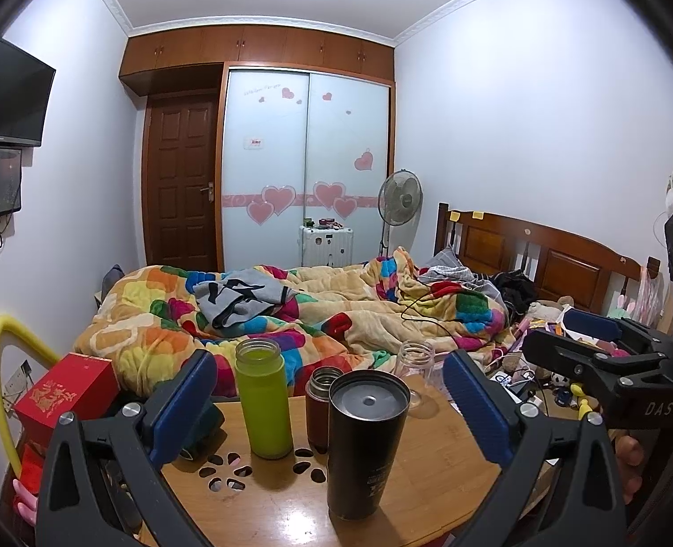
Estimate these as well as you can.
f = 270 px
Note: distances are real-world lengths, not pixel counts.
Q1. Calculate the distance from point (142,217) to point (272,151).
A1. 156.7 cm

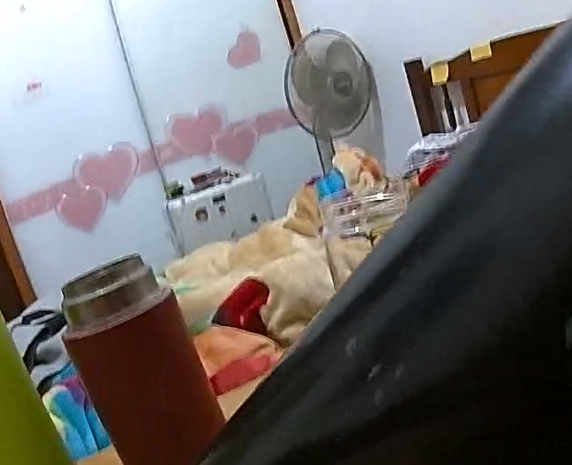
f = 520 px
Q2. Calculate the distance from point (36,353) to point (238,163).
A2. 170.7 cm

